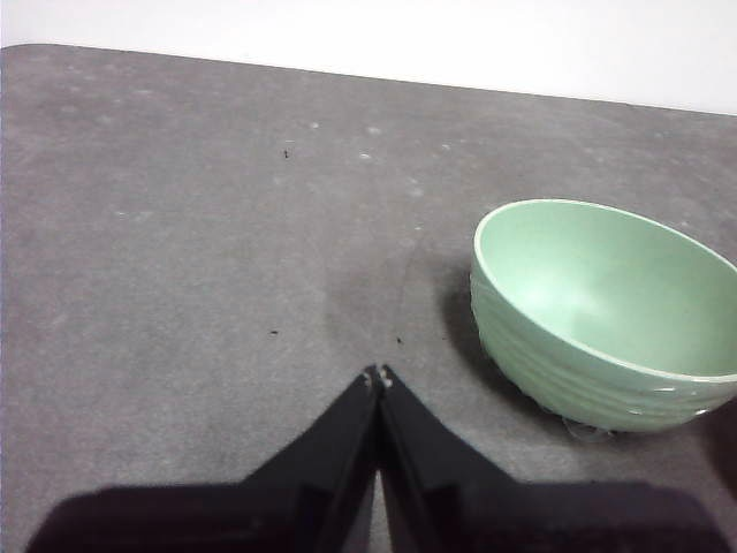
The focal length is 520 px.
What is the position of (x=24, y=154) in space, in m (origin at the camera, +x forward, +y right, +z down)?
(0.428, -0.288, -0.100)

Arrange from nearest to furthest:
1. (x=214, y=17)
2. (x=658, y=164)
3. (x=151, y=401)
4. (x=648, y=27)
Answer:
(x=151, y=401) < (x=658, y=164) < (x=214, y=17) < (x=648, y=27)

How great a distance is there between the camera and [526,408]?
11.20 inches

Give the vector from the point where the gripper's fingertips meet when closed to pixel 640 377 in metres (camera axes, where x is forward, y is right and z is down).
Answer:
(0.077, 0.105, 0.013)

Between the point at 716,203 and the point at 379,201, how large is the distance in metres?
0.365

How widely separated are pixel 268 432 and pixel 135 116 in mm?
402

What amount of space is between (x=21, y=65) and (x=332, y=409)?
0.682 metres

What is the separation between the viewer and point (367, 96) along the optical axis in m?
0.673

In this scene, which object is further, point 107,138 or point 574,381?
point 107,138

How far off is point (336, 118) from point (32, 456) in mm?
461

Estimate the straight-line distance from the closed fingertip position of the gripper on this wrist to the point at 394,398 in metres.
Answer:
0.023

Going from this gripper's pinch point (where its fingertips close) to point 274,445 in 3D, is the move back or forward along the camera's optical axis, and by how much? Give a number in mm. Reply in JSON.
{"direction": "forward", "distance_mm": 111}

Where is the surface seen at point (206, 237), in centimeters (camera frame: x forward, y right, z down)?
(36.9, -12.0, -2.8)

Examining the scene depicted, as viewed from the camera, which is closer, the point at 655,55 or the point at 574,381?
the point at 574,381

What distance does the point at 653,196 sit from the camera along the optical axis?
1.771 ft

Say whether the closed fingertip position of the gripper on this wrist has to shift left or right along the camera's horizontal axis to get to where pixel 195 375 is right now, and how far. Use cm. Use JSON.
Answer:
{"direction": "left", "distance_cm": 9.4}

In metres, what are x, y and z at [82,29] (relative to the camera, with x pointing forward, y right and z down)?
(0.663, -0.373, -0.314)

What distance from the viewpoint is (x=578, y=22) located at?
718 mm

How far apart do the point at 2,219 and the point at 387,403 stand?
361 mm

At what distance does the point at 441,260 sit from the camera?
1.278ft

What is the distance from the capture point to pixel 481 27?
0.711 meters

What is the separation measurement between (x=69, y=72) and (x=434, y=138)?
0.419 meters

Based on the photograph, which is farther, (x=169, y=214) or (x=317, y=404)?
(x=169, y=214)

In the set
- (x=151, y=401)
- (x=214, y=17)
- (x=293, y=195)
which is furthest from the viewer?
(x=214, y=17)

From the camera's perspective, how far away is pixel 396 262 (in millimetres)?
379

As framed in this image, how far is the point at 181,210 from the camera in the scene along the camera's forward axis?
0.393 metres

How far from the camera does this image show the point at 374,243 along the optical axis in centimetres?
39.5
